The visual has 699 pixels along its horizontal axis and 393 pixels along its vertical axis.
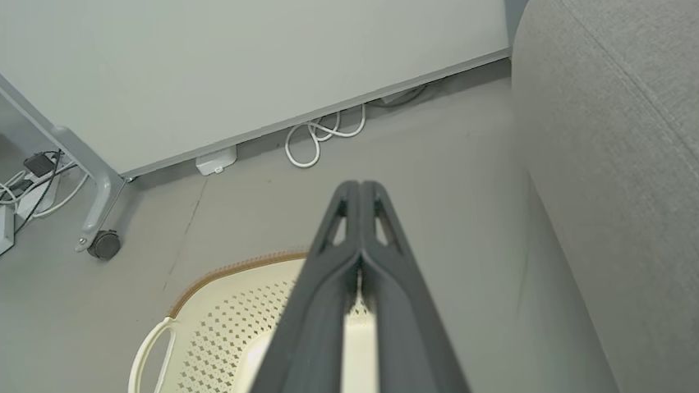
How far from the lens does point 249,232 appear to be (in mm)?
795

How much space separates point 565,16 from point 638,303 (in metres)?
0.244

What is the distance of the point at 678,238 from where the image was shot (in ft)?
0.681

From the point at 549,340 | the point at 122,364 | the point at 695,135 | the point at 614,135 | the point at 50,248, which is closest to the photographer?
the point at 695,135

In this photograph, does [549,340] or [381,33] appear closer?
[549,340]

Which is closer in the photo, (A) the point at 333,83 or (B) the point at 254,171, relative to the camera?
(A) the point at 333,83

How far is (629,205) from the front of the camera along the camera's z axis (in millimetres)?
245

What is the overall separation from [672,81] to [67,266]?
3.683 ft

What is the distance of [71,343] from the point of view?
77.5cm

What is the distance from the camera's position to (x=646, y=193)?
0.230m

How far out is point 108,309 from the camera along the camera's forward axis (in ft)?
2.619

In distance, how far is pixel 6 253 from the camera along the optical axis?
1.071m

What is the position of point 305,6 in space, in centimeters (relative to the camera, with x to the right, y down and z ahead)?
(-7.7, -33.3, 68.6)

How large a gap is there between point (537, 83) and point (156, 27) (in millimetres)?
649

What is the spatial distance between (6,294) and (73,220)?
21.8cm

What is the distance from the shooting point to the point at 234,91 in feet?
2.649

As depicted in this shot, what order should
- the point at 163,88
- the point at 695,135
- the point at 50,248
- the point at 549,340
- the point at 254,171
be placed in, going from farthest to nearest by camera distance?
the point at 50,248
the point at 254,171
the point at 163,88
the point at 549,340
the point at 695,135

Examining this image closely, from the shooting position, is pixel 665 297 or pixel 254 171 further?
pixel 254 171

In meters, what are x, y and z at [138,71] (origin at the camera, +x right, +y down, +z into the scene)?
(-0.407, -0.241, 0.767)

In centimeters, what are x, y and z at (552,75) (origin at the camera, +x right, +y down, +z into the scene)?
(18.0, -10.7, 34.4)

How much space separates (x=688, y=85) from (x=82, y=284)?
3.424ft

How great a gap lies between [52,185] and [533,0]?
1374mm

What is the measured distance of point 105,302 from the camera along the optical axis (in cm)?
81.2
